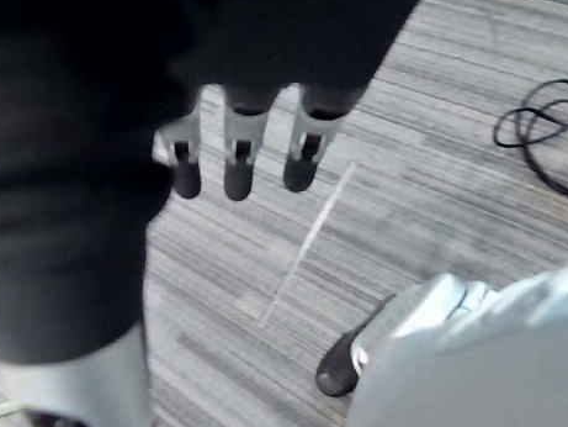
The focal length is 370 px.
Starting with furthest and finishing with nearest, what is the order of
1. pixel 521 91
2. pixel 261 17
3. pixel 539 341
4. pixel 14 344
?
pixel 521 91, pixel 539 341, pixel 261 17, pixel 14 344

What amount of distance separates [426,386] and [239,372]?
475 mm

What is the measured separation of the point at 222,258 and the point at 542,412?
22.63 inches

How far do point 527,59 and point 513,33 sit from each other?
51 millimetres

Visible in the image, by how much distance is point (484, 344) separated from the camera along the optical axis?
8.03 inches

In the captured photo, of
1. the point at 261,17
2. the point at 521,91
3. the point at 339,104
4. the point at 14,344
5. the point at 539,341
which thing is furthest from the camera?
the point at 521,91

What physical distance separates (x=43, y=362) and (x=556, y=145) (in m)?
0.69

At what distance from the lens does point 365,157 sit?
66.2 centimetres

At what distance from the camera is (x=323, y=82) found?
92 mm

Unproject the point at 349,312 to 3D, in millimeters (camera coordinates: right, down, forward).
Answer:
(105, 160, 600)

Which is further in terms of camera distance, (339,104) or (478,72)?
(478,72)

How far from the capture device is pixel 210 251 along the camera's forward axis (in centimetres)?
69.7

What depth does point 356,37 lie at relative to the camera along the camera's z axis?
82 mm

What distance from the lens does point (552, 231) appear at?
0.56 meters

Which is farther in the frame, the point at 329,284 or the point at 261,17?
the point at 329,284

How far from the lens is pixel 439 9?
27.21 inches

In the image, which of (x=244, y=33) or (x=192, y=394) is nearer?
(x=244, y=33)

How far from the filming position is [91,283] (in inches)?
1.99

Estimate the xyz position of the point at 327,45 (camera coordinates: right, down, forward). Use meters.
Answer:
(0.008, -0.034, 0.081)

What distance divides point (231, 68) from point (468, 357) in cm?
19.7

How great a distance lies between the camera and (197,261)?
699 mm

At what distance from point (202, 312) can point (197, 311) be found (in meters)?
0.01

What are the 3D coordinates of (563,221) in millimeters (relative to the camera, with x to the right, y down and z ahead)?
(383, 14, 554)
